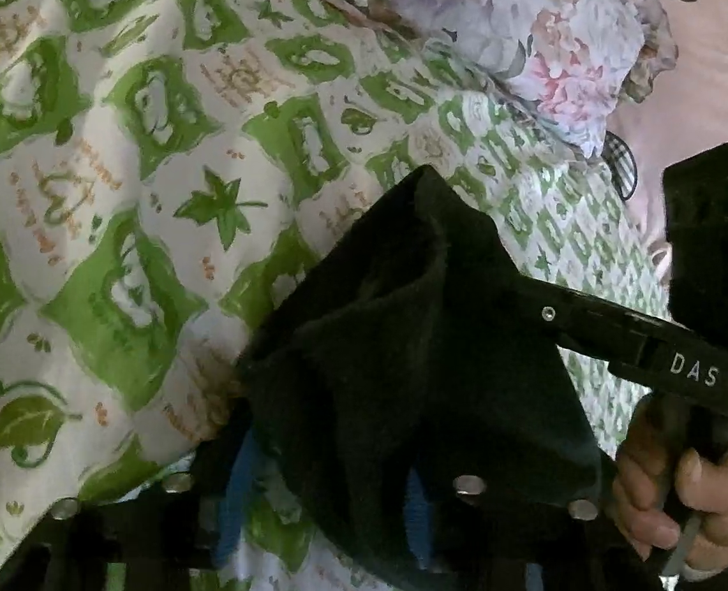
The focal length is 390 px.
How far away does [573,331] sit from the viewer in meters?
0.120

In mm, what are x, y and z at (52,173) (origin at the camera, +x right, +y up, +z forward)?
(-84, 35, 78)

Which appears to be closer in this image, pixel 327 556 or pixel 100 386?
pixel 100 386

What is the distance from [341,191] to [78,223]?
100mm

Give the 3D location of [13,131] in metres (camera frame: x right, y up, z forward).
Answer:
(-0.096, 0.048, 0.070)

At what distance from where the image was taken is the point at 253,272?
0.385 feet

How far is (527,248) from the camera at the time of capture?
0.261 meters

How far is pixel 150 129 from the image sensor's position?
0.330ft

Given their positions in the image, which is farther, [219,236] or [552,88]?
[552,88]

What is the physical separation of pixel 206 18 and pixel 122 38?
4.6cm

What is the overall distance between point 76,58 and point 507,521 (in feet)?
0.584

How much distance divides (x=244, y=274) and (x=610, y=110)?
483mm

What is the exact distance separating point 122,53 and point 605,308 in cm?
18.2

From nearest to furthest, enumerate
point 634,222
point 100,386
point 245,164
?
point 100,386 < point 245,164 < point 634,222

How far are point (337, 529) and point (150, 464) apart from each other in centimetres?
5.5

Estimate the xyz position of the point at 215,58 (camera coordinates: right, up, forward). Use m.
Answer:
(-0.056, 0.096, 0.128)

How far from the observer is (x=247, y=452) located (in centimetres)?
9.2

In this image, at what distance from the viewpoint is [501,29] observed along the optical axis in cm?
24.5

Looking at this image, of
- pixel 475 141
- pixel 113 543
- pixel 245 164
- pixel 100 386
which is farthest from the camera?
pixel 475 141

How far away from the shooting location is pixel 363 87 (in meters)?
0.186

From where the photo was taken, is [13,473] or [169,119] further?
[169,119]

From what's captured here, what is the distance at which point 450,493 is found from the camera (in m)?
0.078

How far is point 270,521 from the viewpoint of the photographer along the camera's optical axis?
9.9 cm
